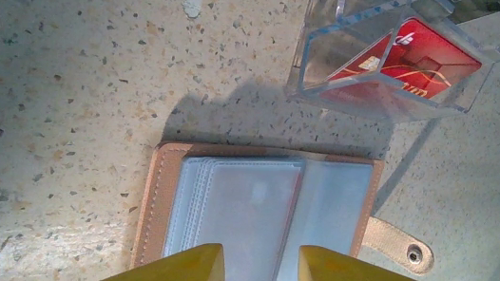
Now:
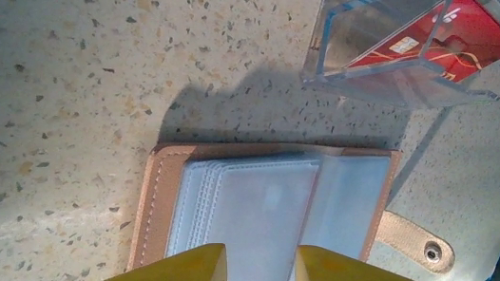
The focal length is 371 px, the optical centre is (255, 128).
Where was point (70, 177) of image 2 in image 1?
[91, 165]
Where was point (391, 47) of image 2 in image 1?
[360, 65]
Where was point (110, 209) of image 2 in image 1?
[121, 194]
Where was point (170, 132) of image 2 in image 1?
[172, 133]
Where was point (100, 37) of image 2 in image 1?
[118, 55]
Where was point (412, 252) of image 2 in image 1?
[396, 256]
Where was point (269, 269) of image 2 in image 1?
[258, 258]
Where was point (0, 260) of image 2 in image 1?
[34, 229]
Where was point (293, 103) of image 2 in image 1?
[278, 113]
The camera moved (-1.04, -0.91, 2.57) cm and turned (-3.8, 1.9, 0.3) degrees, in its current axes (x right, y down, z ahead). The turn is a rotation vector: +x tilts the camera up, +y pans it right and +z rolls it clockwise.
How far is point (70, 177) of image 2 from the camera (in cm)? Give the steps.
Match in image 1: (91, 165)
Lens distortion: small
With the camera's turn undone = (91, 165) rotated by (3.8, -1.9, -0.3) degrees = (77, 142)
Parallax in y = 142 - 177 = -35 px
Pixels from centre = 142 - 128 = 14 px
Depth = (focal length · move down - pixels from centre · move ahead) / parallax = (371 · (-0.91) - 14 · 2.57) / (-35) = (-337.61 - 35.98) / (-35) = -373.59 / (-35) = 10.7 cm
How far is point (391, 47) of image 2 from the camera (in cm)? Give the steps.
Match in image 1: (360, 65)
Lens distortion: small
With the camera's turn undone = (360, 65) rotated by (3.8, -1.9, -0.3) degrees = (348, 40)
Parallax in x = 348 - 391 = -43 px
Pixels from centre = 348 - 255 = 93 px
Depth = (focal length · move right - pixels from centre · move ahead) / parallax = (371 · (-1.04) - 93 · 2.57) / (-43) = (-385.84 - 239.01) / (-43) = -624.85 / (-43) = 14.5 cm
